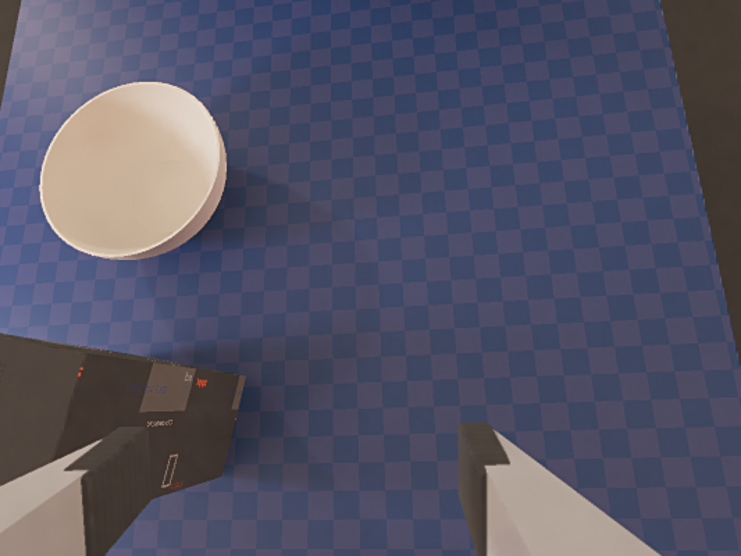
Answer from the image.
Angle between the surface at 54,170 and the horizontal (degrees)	81
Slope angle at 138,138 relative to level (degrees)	48
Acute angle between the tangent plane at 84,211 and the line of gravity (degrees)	33
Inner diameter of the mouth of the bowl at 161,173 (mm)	186
